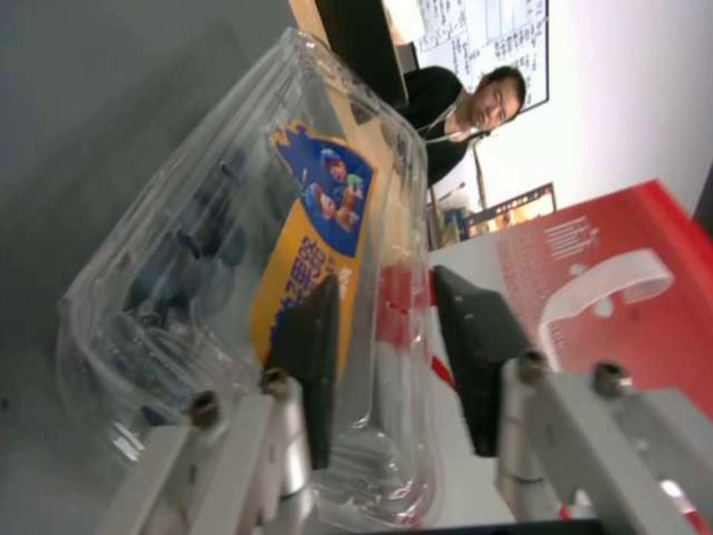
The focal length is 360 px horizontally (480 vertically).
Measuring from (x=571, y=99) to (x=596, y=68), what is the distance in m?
0.20

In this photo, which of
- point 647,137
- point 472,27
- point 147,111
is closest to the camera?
point 147,111

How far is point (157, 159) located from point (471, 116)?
1834 millimetres

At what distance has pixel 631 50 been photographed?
248.0 centimetres

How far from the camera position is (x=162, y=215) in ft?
0.47

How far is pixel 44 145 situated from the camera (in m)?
0.11

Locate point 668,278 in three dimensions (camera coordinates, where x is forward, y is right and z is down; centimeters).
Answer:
(27.0, 23.5, 0.4)

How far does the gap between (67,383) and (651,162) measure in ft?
13.08

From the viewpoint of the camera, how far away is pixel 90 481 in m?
0.10

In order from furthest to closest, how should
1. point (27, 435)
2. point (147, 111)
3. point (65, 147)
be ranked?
point (147, 111) > point (65, 147) > point (27, 435)

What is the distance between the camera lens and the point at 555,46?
2439mm

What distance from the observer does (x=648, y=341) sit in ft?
0.85

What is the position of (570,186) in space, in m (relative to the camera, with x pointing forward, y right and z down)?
(3.154, 1.883, -0.557)

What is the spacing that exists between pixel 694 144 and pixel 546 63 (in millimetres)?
1565

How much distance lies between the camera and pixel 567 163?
300.4cm

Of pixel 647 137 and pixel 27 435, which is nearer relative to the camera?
pixel 27 435

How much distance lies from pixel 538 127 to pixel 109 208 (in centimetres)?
317.3

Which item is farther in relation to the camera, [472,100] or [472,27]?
[472,27]

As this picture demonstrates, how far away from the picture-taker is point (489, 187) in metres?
3.12

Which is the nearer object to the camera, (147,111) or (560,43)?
(147,111)

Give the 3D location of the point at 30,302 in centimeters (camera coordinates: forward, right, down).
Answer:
(9.7, -8.7, 0.6)

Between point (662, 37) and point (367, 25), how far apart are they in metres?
3.03

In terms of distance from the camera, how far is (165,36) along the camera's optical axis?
0.557ft
